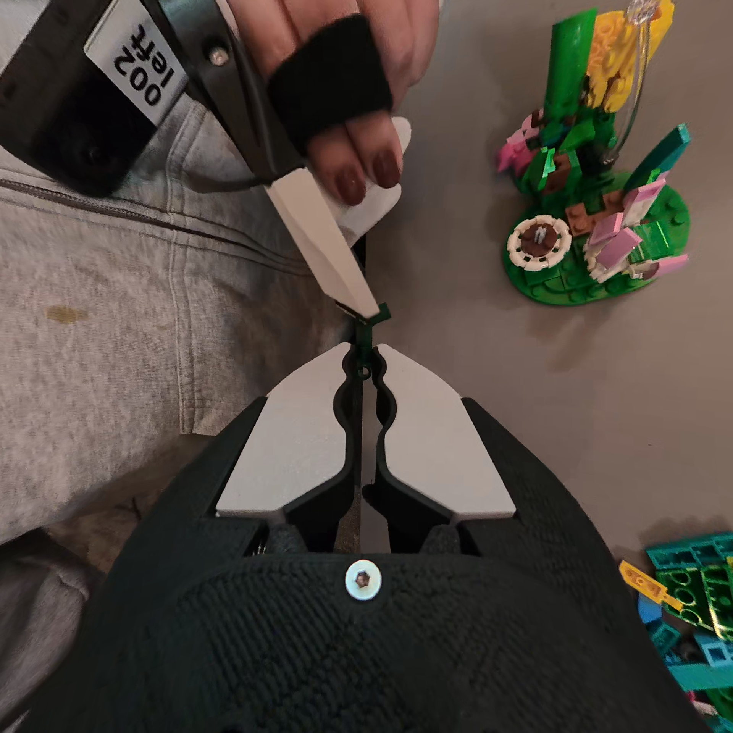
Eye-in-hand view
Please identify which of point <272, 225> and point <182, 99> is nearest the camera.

point <182, 99>

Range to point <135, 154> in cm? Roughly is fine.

15 centimeters

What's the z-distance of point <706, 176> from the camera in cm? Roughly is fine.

15 centimeters

